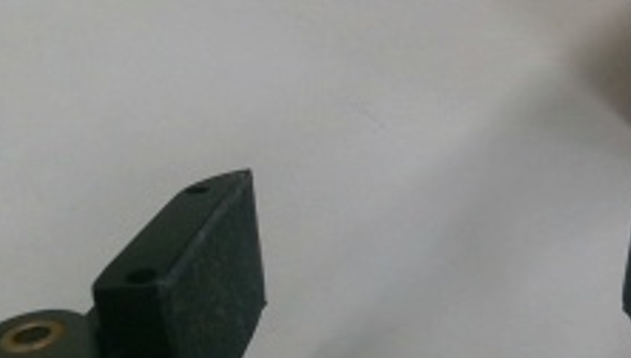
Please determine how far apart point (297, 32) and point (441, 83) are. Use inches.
approximately 1.9 inches
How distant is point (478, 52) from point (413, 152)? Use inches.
approximately 1.8 inches
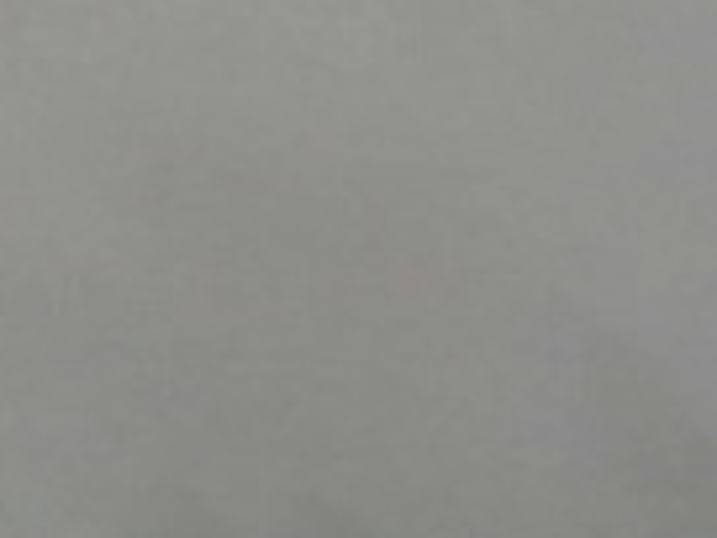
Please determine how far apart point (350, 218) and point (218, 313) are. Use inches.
approximately 1.0 inches
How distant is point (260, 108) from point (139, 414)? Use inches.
approximately 2.3 inches
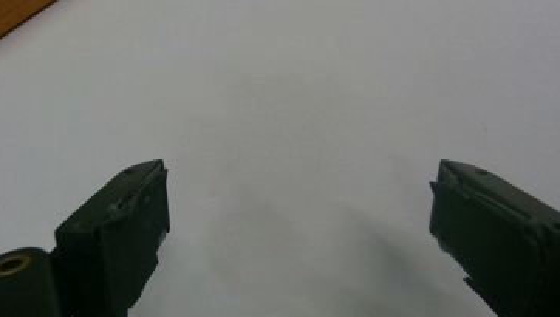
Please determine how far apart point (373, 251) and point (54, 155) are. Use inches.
approximately 5.2 inches
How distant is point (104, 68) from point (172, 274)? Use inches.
approximately 4.2 inches
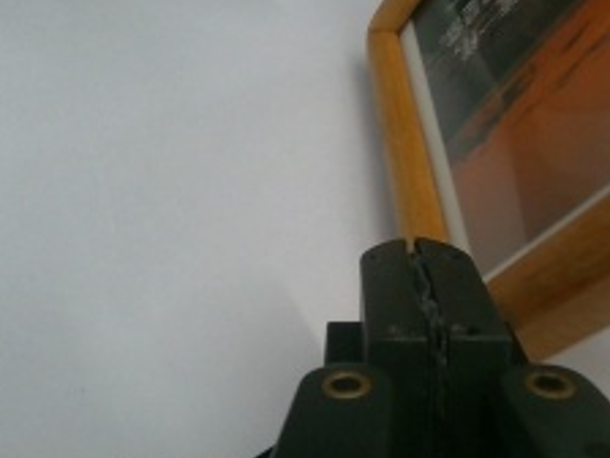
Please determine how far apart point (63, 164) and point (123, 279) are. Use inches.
approximately 1.7 inches
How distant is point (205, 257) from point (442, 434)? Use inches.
approximately 3.7 inches
